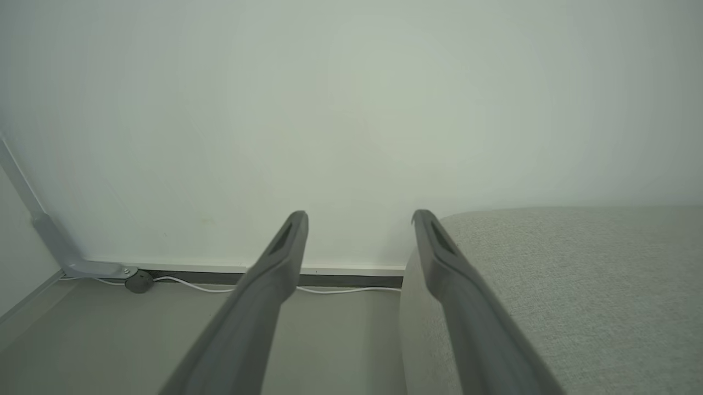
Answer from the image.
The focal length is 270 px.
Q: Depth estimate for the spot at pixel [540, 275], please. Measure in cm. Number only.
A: 27.4
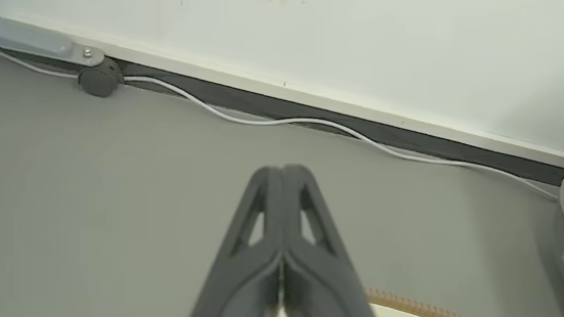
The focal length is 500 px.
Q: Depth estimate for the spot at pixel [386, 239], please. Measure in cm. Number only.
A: 70.8
